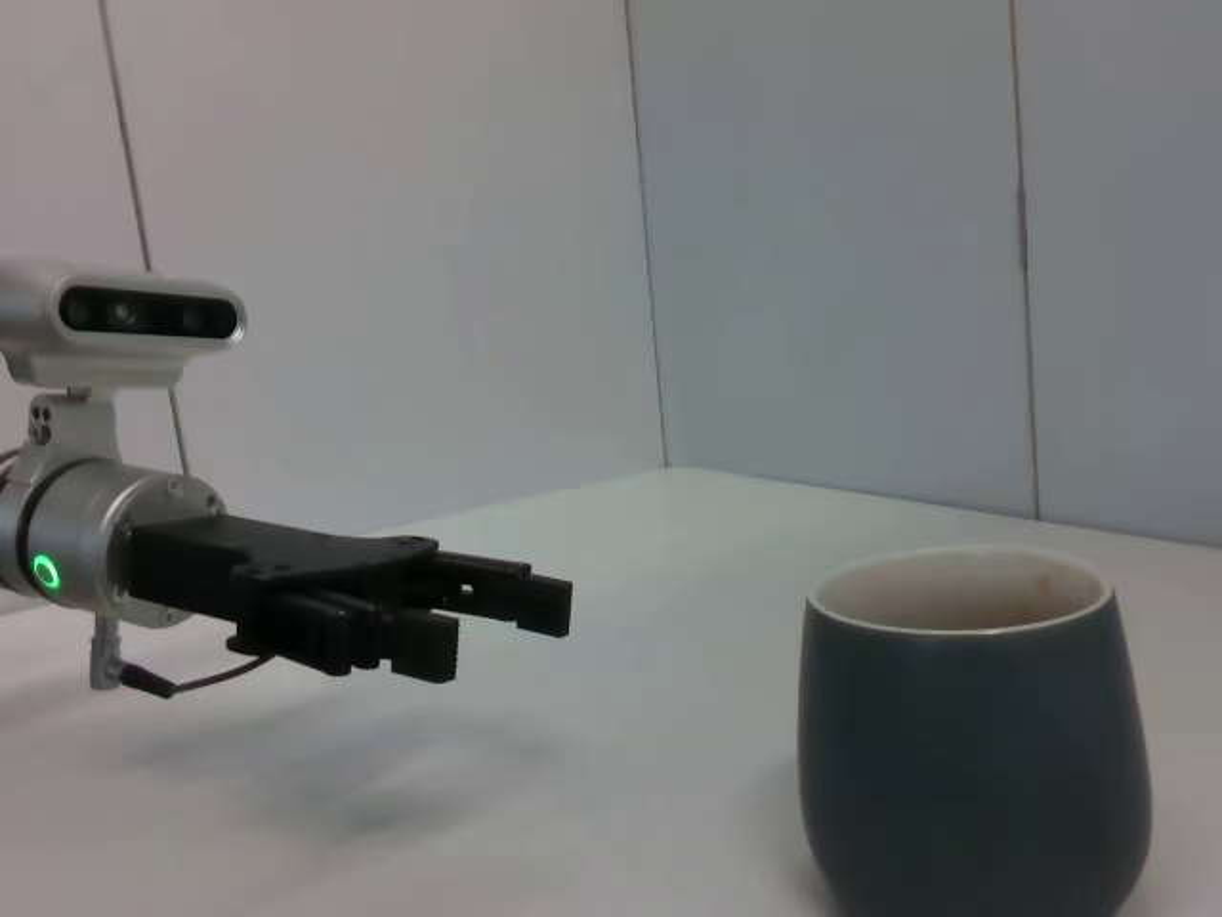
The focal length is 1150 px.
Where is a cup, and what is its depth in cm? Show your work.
Pixel: (974, 768)
Opposite edges: (800, 731), (1140, 731)
Size in pixels = 1140 − 800 = 340 px
Real size ≈ 8.6 cm
Distance = focal length × real size / size in pixels = 1150 × 8.6 / 340 = 29.1 cm
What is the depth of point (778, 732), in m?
0.453
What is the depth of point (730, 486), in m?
0.953
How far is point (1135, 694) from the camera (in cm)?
30.2
